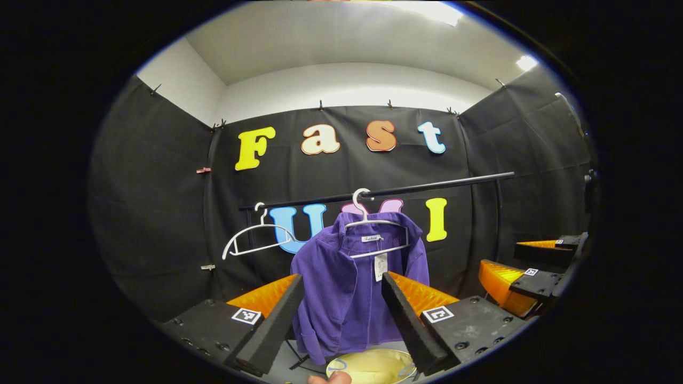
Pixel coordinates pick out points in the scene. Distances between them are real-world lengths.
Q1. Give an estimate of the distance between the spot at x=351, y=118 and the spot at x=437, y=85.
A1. About 117 cm

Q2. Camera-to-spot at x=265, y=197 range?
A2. About 96 cm

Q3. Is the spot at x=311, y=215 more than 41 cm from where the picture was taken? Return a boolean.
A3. True

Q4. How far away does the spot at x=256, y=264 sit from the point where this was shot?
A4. About 92 cm

